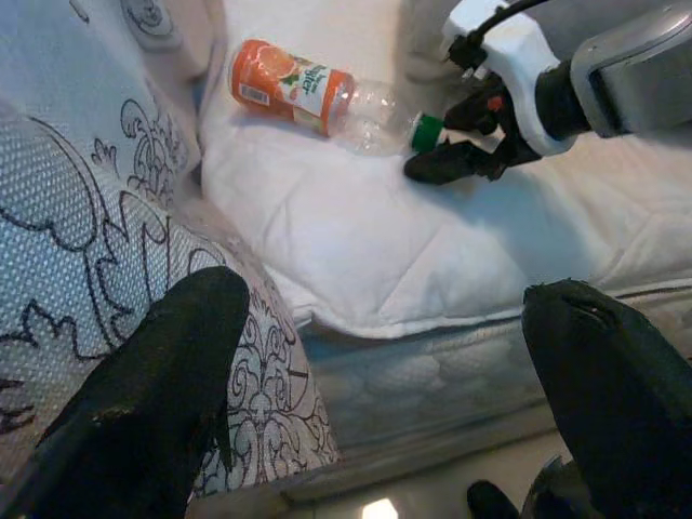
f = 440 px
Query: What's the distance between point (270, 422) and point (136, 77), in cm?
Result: 19.5 centimeters
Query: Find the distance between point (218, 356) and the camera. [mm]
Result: 84 millimeters
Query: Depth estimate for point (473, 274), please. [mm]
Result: 347 millimeters
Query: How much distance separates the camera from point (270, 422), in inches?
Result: 7.8 inches
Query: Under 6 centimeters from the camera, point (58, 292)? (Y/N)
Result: N
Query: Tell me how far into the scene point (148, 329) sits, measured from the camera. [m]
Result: 0.072 meters
